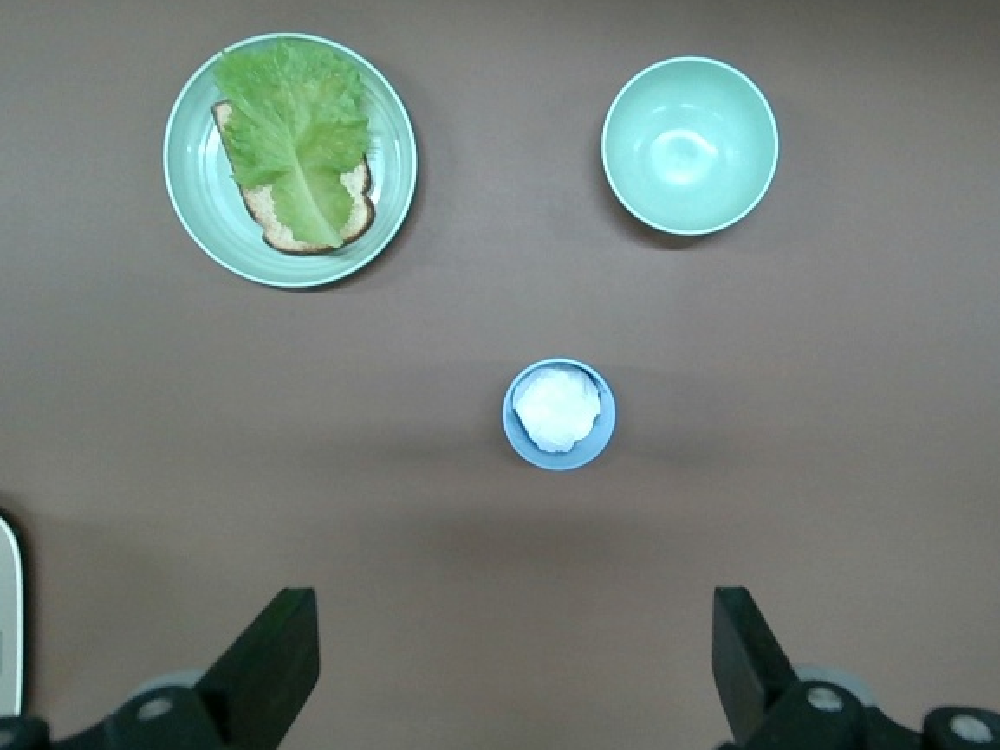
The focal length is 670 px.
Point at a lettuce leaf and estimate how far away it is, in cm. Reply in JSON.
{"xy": [298, 125], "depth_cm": 51.7}
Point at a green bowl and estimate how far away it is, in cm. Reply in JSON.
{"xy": [690, 132], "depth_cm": 54.7}
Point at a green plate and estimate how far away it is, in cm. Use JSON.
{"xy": [217, 220], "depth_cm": 54.1}
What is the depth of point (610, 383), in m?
0.572
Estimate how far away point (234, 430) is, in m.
0.566
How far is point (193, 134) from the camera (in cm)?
53.6
